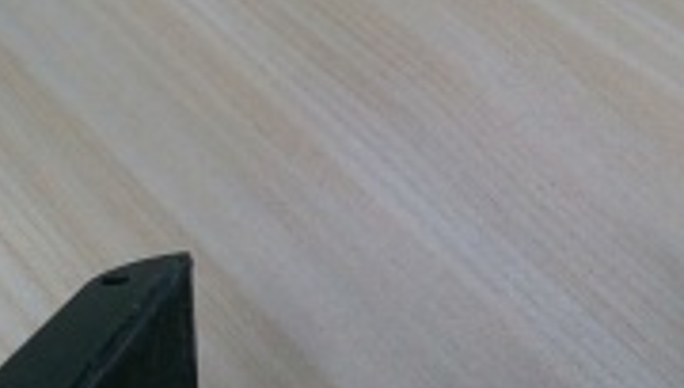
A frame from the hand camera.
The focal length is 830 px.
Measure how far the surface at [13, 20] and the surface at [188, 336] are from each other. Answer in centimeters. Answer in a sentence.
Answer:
A straight line from the surface at [13, 20] to the surface at [188, 336] would be 10 cm long.
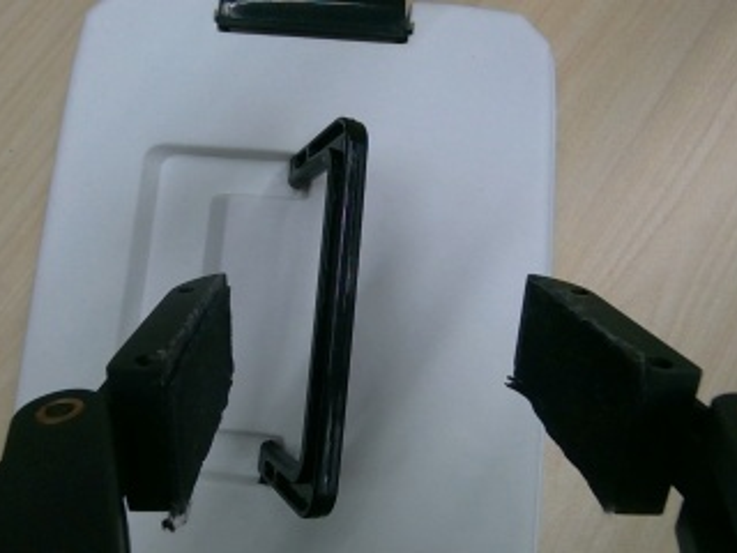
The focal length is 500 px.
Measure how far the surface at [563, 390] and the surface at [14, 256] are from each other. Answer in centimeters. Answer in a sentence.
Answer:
A straight line from the surface at [563, 390] to the surface at [14, 256] would be 20 cm long.
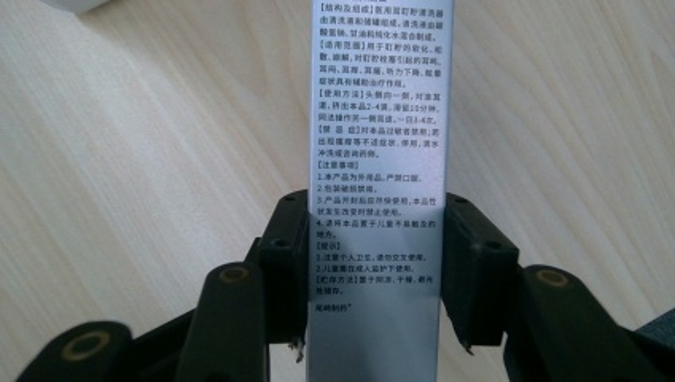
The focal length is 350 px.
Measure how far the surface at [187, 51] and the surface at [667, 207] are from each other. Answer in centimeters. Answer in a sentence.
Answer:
A straight line from the surface at [187, 51] to the surface at [667, 207] would be 28 cm long.
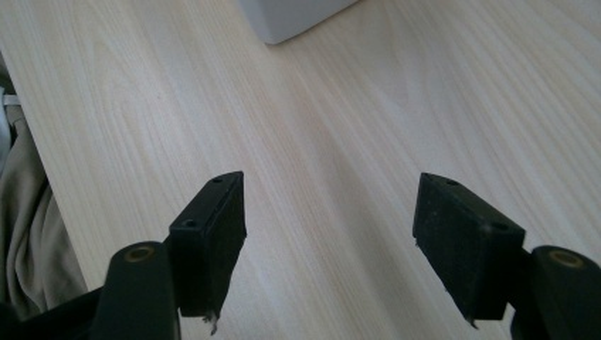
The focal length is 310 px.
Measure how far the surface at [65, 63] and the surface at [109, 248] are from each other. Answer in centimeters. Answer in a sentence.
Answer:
A straight line from the surface at [65, 63] to the surface at [109, 248] would be 14 cm long.
